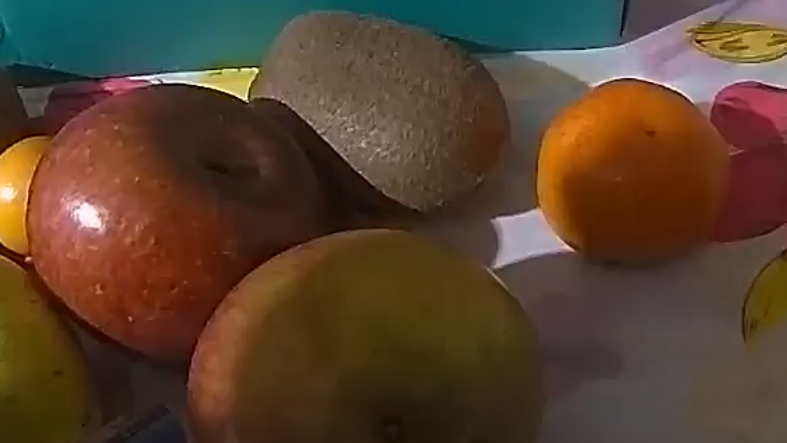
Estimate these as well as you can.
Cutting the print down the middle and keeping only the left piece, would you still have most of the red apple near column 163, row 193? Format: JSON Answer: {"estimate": "yes"}
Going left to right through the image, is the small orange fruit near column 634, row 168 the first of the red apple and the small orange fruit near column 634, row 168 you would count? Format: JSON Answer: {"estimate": "no"}
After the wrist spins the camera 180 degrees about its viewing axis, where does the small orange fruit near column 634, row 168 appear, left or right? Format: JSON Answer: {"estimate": "left"}
